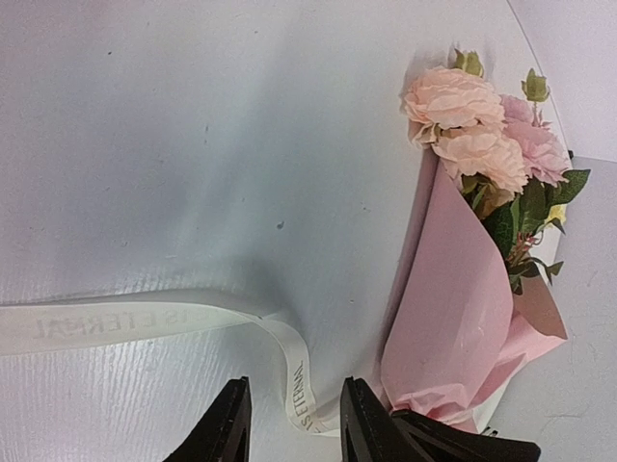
Prompt: Could you estimate how far the ribbon @ (146, 322) is from the camera, in centimeters?
Response: 13.9 centimetres

Prompt: Could you estimate how far point (313, 382) is from the camera, in centimeters?
Response: 21.1 centimetres

Prompt: Could you estimate how far point (149, 166) is from the camera, in centimeters?
Response: 12.8 centimetres

Prompt: Could you estimate how far point (452, 299) is from the camera, in centimeters?
Response: 20.4 centimetres

Prompt: Could you estimate how far point (258, 371) is from the camera, in centimeters?
Response: 18.3 centimetres

Prompt: Could you estimate how far point (108, 296) is from the camera, in centimeters?
Response: 12.7 centimetres

Prompt: Distance from the ribbon @ (146, 322) to point (313, 382), in centimeters?
Response: 12.7 centimetres

